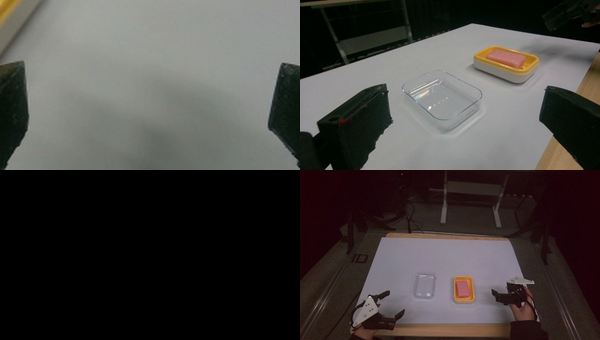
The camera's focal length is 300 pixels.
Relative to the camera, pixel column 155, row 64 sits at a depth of 8 inches.
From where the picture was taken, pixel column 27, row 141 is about 7 inches away.
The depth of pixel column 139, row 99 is 7 inches.
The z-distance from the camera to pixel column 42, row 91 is 7 inches.
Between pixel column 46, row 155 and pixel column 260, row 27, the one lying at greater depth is pixel column 260, row 27.
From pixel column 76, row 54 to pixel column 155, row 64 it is 2 inches.
